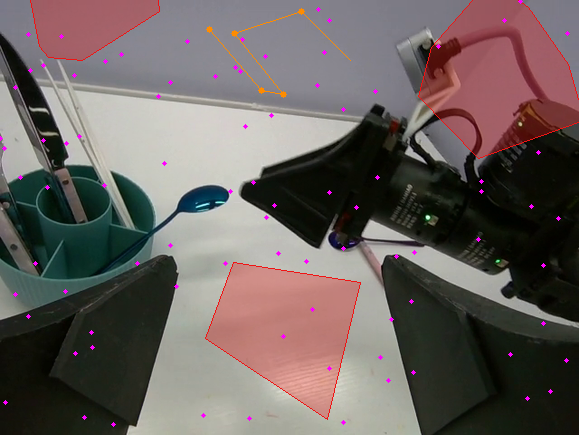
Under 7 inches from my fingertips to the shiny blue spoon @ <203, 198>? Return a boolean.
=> false
